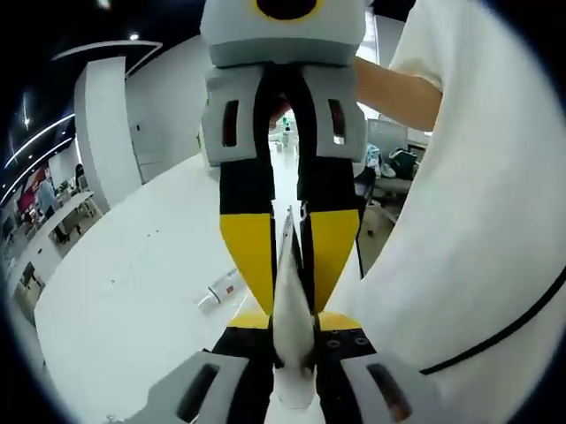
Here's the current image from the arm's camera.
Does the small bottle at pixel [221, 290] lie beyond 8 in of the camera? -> yes
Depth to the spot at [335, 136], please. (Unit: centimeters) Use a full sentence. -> From the lens, the spot at [335, 136] is about 9.3 cm away.
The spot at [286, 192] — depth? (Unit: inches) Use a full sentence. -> In camera coordinates, the spot at [286, 192] has a depth of 25.6 in.
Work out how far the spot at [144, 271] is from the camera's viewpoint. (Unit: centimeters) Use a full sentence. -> The spot at [144, 271] sits 34.8 cm from the camera.
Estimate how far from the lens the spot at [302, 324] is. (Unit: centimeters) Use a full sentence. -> Looking through the camera, the spot at [302, 324] is about 7.5 cm away.
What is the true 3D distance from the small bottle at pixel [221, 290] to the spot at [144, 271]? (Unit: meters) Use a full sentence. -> Measured point to point, the small bottle at pixel [221, 290] and the spot at [144, 271] are 0.245 m apart.
